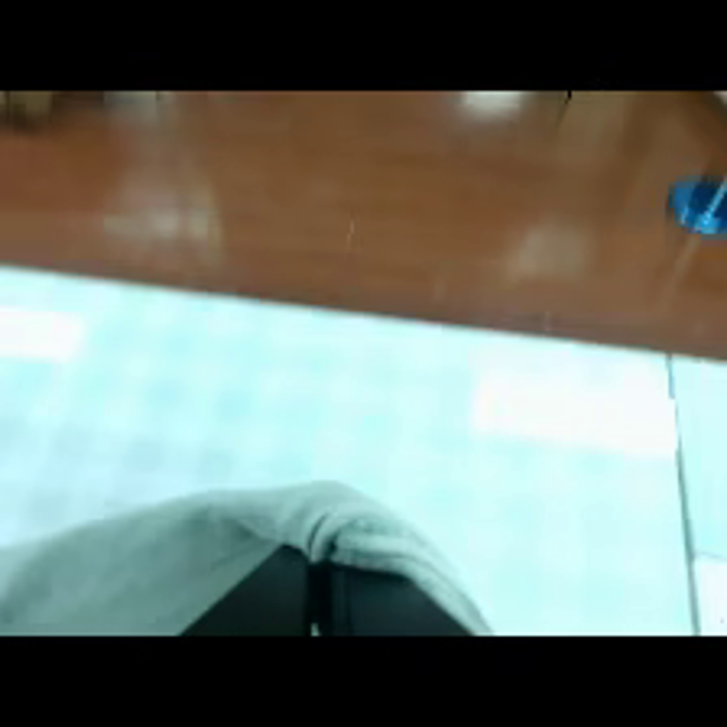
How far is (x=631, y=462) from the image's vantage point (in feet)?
2.53

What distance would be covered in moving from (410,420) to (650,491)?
25.1 centimetres

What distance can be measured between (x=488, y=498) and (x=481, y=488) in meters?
0.01

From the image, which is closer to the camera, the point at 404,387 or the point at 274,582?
the point at 274,582

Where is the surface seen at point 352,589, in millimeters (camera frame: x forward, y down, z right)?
(156, 39, 8)

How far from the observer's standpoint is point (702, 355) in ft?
2.80

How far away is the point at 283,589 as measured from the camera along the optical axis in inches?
5.97

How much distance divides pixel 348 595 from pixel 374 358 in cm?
70.3

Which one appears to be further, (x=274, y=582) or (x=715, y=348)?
(x=715, y=348)

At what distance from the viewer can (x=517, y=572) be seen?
70.4cm

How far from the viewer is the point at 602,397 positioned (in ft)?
2.68

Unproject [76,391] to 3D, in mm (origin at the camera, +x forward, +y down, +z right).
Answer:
(819, -15, -263)

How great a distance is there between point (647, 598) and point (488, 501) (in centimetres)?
16.7

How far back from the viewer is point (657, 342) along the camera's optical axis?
2.830ft

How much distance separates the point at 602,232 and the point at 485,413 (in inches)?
13.42

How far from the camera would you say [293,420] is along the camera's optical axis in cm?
79.9

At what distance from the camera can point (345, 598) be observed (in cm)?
15.6

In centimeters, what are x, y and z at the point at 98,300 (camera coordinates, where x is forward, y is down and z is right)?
(89.6, -12.6, -26.0)

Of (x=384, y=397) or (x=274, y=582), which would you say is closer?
(x=274, y=582)

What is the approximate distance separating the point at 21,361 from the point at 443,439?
47.8 centimetres

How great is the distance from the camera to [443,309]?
893 mm
